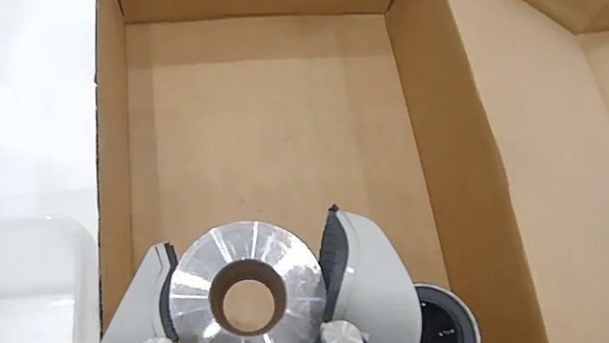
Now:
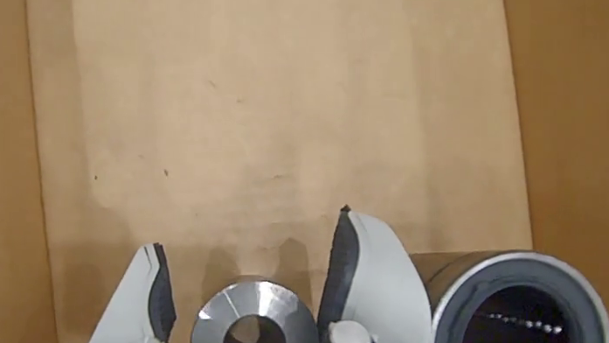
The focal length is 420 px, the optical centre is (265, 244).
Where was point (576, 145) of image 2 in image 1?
[465, 234]
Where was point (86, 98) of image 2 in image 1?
[163, 210]
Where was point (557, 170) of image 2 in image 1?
[459, 250]
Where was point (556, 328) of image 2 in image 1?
[450, 331]
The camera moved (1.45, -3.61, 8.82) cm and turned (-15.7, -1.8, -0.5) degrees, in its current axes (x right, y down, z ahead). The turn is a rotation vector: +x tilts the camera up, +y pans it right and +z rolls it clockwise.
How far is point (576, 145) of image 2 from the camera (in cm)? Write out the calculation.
Same point in image 1: (465, 234)
Lens distortion: too large to triangulate
Depth by eye: about 15.1 cm
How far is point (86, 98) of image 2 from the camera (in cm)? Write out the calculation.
Same point in image 1: (163, 210)
Lens distortion: small
Without the rotation = (163, 210) rotated by (15.7, 1.8, 0.5) degrees = (172, 88)
Disparity in x = 172 - 86 = 86 px
Pixels from centre = 172 - 265 = -93 px
Depth = (focal length * move right - pixels from centre * move ahead) / disparity = (420 * 1.45 - (-93) * 8.82) / 86 = (609 - (-820.26)) / 86 = 1429.26 / 86 = 16.6 cm
